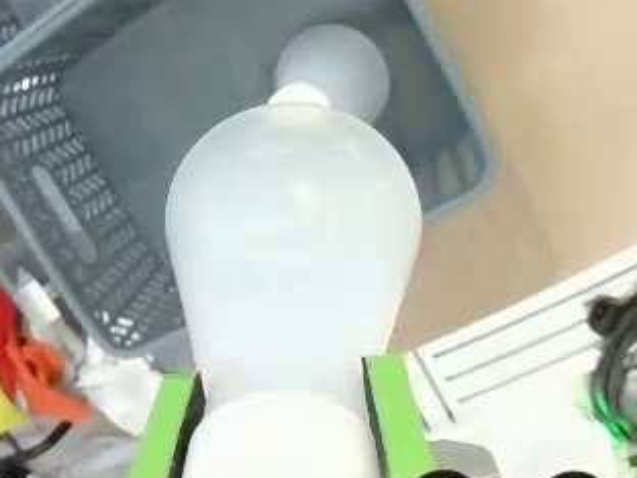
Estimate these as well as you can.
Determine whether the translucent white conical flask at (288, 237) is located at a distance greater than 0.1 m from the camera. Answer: Yes
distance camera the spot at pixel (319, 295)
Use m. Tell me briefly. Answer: Looks like 0.172 m.
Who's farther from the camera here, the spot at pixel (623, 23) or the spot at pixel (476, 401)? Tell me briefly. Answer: Farther: the spot at pixel (476, 401)
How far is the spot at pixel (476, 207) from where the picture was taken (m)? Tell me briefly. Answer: Somewhere near 0.563 m.
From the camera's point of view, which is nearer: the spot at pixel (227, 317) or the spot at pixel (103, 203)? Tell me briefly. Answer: Pretty sure it's the spot at pixel (227, 317).
